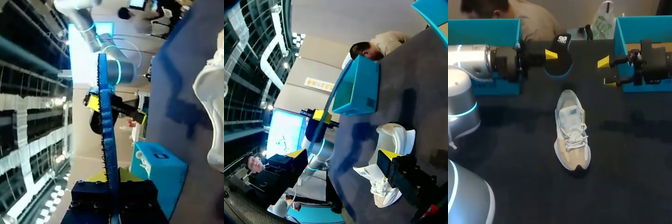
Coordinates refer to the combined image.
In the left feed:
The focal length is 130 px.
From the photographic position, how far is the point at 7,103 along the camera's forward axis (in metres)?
3.412

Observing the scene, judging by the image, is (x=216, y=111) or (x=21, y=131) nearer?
(x=216, y=111)

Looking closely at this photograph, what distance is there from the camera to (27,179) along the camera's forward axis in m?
4.031

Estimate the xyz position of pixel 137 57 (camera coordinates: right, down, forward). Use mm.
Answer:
(438, -963, 2081)

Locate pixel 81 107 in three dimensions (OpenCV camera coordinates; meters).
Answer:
(-0.599, -0.087, 2.489)

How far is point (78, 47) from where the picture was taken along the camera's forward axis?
168.5 cm

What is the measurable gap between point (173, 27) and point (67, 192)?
136.60 inches

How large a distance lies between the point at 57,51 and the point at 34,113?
3301mm

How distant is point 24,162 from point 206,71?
5813 millimetres

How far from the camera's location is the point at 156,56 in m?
0.892

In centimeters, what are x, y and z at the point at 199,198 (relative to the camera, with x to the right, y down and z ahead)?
(25.0, 24.5, 23.9)

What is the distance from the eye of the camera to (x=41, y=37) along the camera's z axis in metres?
4.456

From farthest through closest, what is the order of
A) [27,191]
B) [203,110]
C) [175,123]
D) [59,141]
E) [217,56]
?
[59,141] → [27,191] → [175,123] → [203,110] → [217,56]

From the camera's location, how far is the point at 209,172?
24.0cm

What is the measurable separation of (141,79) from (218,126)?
2102 mm

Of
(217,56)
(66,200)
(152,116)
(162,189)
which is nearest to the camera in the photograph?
(217,56)

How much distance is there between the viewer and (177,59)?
52.3 centimetres

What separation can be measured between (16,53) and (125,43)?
426.8 centimetres

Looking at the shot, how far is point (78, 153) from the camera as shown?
2694 millimetres

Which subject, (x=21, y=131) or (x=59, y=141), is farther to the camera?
(x=59, y=141)

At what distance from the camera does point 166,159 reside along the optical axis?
0.415 meters

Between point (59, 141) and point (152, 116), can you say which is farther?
point (59, 141)

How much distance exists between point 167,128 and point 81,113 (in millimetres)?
2123
